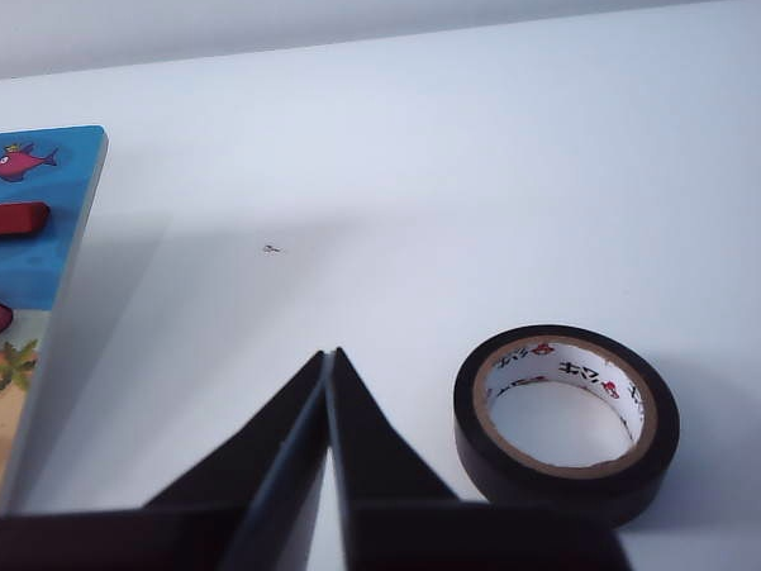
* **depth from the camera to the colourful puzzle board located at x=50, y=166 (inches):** 9.7
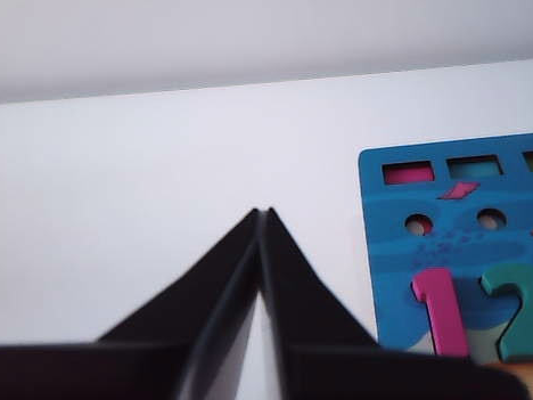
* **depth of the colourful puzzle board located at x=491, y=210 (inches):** 9.7
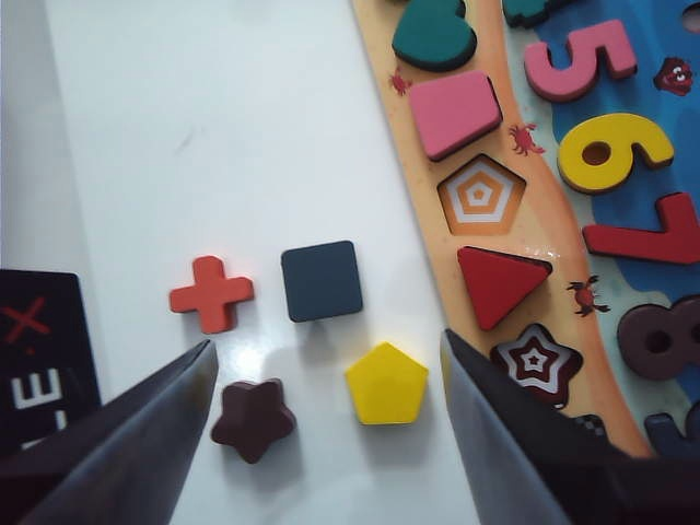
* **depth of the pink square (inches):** 8.3
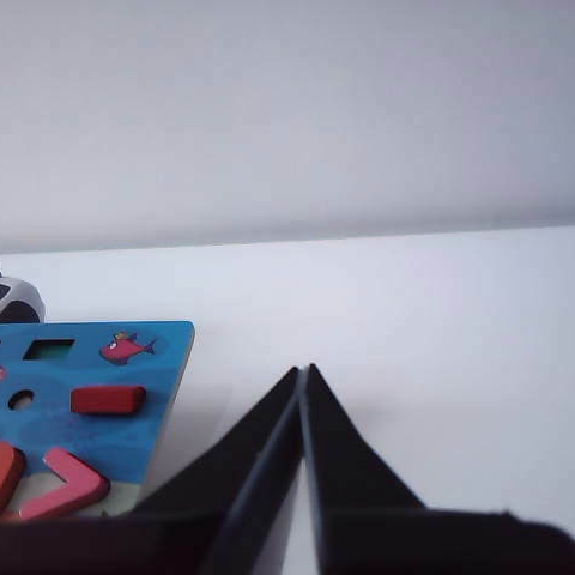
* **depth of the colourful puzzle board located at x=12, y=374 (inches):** 11.5
